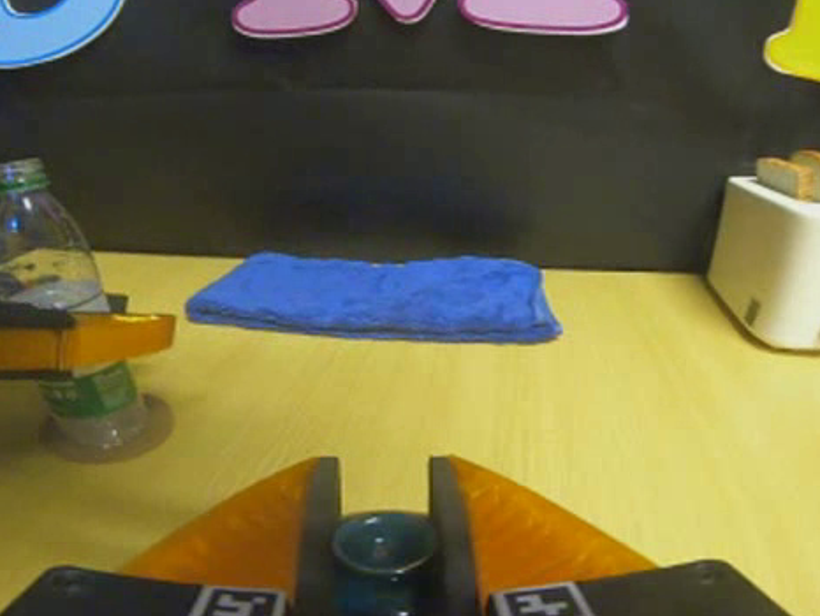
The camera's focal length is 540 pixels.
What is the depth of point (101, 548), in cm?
22.9
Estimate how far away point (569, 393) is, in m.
0.376
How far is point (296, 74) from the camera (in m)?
0.487
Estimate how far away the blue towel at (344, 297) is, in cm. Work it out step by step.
Actual size: about 34.1 cm
Edges: (198, 295), (546, 301)
Size in pixels = sqrt((546 - 198)^2 + (301 - 295)^2) = 348 px
Distance = focal length * actual size / size in pixels = 540 * 34.1 / 348 = 52.9 cm
